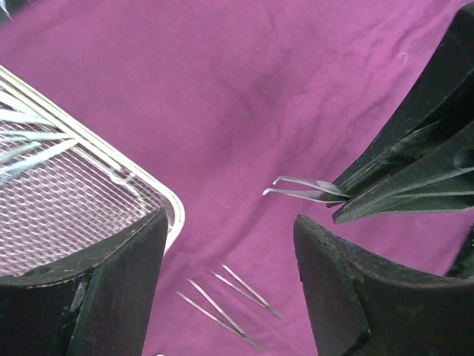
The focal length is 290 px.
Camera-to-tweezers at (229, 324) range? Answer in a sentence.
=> Looking through the camera, the tweezers at (229, 324) are about 32.7 centimeters away.
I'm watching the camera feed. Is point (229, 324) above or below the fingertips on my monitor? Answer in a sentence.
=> In the camera image, point (229, 324) is below the fingertips.
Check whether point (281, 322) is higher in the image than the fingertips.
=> No.
